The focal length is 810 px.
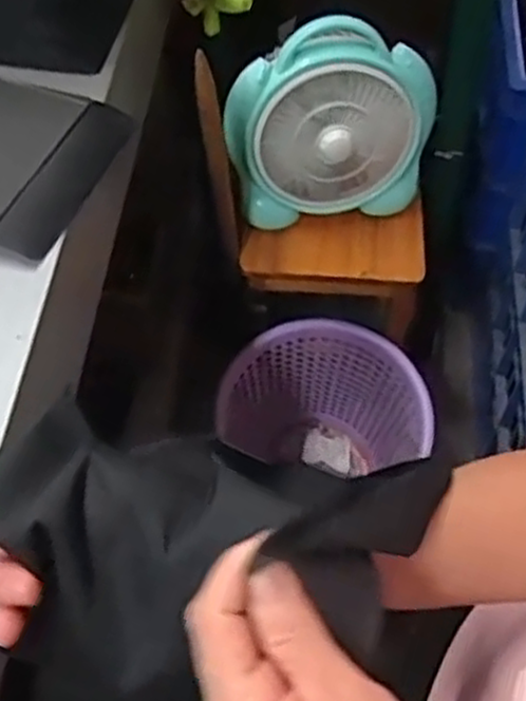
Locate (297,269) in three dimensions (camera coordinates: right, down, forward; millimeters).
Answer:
(41, -98, 965)

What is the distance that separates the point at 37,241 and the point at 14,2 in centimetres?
22.7

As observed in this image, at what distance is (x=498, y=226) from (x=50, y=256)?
84.8cm

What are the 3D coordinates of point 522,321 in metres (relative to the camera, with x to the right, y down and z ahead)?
(0.353, -0.040, 1.094)

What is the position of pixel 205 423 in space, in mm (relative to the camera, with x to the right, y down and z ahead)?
(-79, 101, 1120)

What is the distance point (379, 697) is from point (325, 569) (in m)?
0.049

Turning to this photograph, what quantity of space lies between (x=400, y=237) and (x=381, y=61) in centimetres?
22.4

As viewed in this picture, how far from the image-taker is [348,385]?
3.897ft

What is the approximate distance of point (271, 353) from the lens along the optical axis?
1.083m

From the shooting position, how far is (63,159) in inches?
24.43

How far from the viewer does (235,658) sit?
29.4 centimetres

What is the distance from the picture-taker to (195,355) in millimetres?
1077

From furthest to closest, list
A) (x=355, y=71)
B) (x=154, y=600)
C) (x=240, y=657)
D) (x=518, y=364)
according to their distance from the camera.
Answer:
(x=518, y=364), (x=355, y=71), (x=154, y=600), (x=240, y=657)

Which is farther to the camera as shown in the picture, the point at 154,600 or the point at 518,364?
the point at 518,364

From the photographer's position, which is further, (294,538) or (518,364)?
(518,364)

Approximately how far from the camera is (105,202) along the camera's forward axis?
0.638 m

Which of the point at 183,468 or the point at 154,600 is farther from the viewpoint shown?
the point at 183,468

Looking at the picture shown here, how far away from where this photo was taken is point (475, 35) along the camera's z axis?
1167 millimetres

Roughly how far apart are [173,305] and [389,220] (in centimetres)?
29.6

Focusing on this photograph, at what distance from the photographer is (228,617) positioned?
0.299 meters

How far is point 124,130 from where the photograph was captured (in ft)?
2.190

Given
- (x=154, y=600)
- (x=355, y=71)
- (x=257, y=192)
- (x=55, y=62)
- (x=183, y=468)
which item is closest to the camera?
(x=154, y=600)

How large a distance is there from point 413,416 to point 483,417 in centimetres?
20.7
